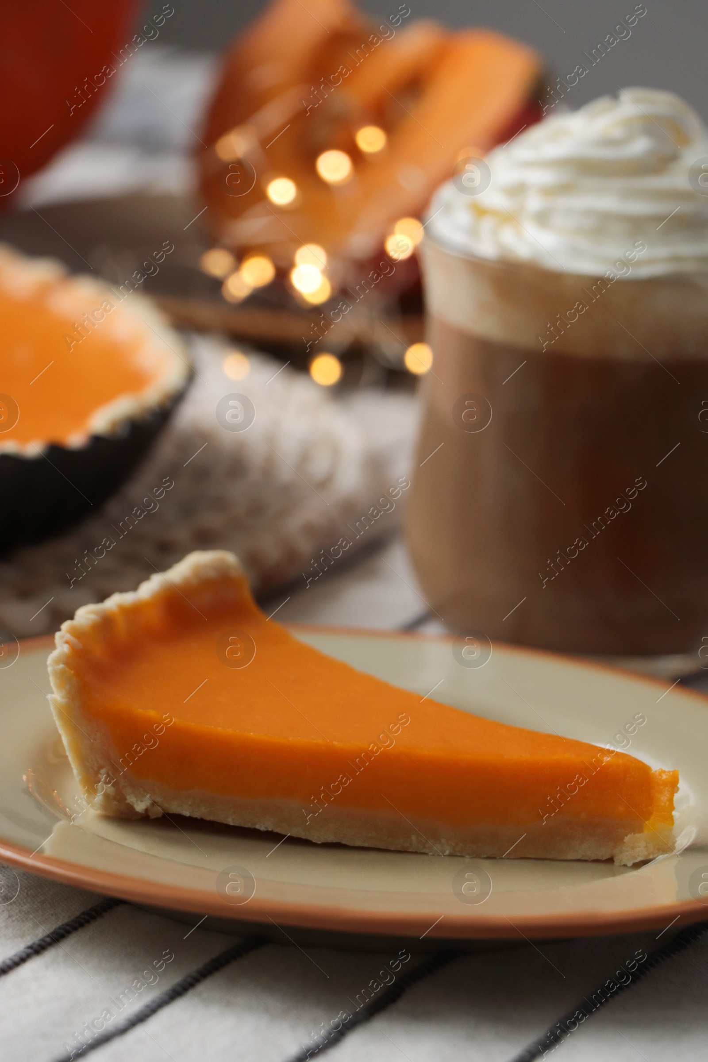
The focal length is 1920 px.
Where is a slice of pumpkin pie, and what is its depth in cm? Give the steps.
Pixel: (321, 738)
Endpoints: (49, 662), (669, 836)
Size in pixels = √((669 - 49)² + (836 - 662)²) = 644 px
Actual size ≈ 11.5 cm
Depth = focal length × actual size / size in pixels = 1920 × 11.5 / 644 = 34.3 cm
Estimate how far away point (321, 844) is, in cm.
34.0
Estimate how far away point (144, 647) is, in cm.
36.0
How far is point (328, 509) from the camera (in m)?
0.477
